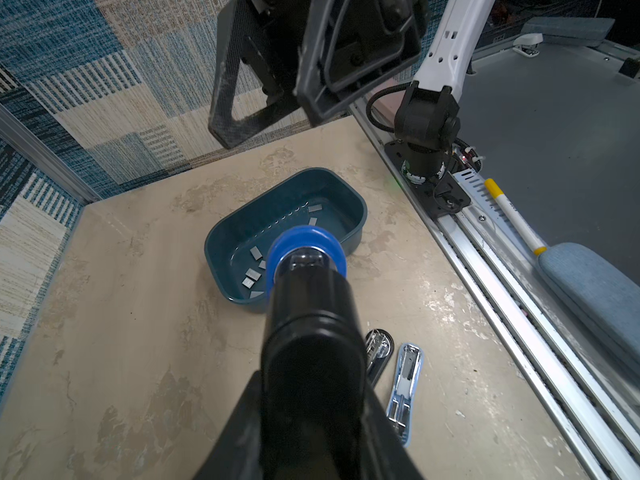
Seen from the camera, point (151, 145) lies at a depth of 25.6 inches.
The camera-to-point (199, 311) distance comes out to 16.9 inches.
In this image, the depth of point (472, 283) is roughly 15.3 inches.
